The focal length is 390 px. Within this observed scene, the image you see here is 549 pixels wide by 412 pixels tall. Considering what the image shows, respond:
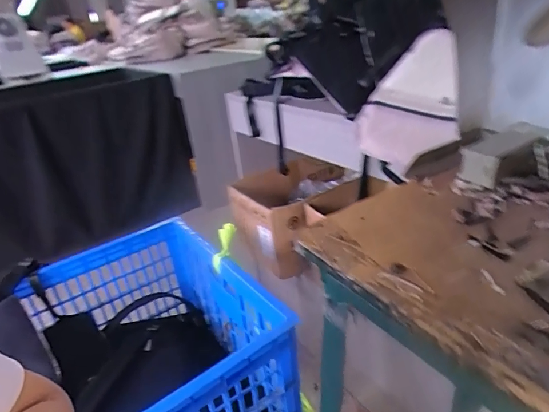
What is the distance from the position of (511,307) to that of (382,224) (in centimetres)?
15.2

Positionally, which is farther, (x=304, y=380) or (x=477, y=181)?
(x=304, y=380)

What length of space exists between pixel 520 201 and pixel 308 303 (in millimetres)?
901

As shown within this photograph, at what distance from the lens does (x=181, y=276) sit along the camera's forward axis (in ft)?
4.46

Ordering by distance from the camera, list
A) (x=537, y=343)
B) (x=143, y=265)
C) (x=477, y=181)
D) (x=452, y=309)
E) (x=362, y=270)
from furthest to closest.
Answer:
(x=143, y=265), (x=477, y=181), (x=362, y=270), (x=452, y=309), (x=537, y=343)

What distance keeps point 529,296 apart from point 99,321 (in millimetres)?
1225

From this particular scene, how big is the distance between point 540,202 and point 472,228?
0.09 m

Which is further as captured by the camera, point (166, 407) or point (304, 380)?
point (304, 380)

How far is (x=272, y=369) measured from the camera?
796 mm

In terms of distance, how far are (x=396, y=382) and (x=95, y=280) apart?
929 millimetres

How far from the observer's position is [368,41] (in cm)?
92.3

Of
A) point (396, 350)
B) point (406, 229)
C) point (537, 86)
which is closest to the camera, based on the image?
point (406, 229)

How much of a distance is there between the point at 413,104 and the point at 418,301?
58.8cm

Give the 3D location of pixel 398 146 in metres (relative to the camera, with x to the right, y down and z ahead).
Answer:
(0.233, -0.111, 0.735)

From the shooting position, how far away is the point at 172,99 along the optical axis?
222.2 cm

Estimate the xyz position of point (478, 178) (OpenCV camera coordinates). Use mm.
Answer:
(228, -30, 435)

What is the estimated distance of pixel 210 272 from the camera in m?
1.23

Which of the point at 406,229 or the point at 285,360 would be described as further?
the point at 285,360

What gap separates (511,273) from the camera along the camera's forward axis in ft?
1.02

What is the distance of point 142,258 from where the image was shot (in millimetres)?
1237

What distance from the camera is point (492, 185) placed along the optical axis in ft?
1.42

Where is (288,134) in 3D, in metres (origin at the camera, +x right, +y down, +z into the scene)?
(0.038, -0.192, 1.046)

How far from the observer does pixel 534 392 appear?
0.716ft
